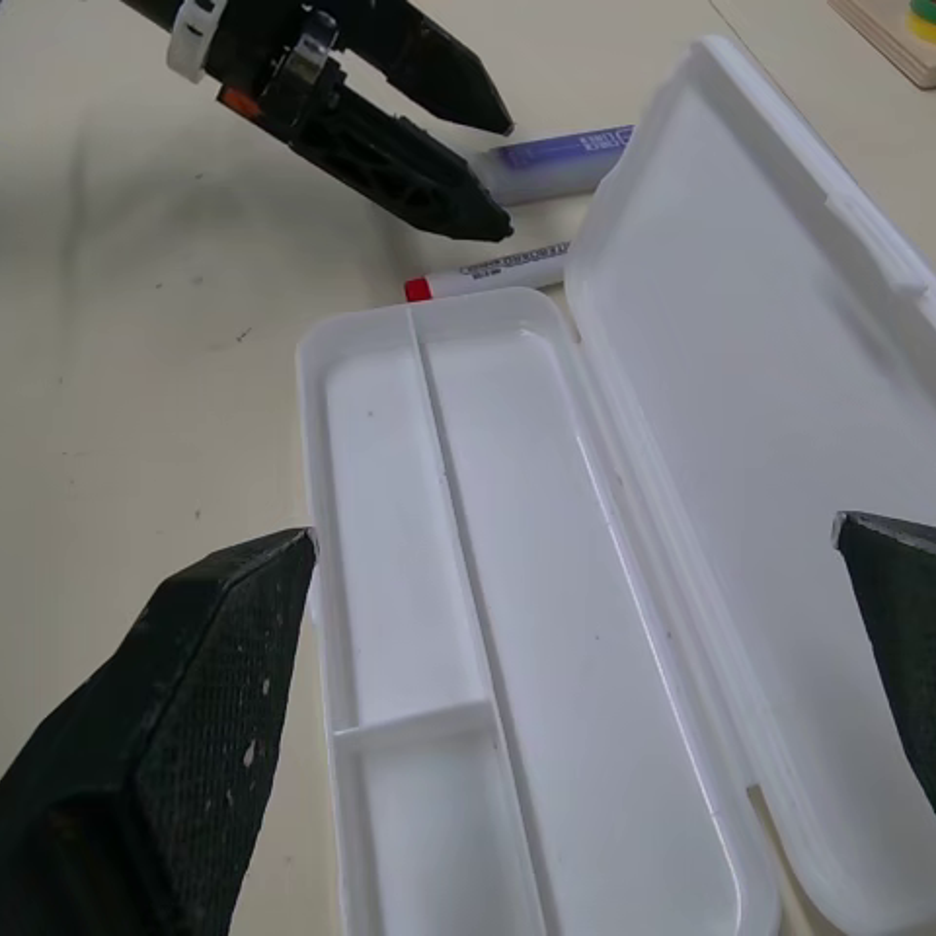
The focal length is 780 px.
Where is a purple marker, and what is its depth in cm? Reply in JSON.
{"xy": [535, 170], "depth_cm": 30.3}
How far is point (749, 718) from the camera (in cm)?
17.5
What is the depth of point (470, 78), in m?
0.29
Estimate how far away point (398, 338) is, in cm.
26.3
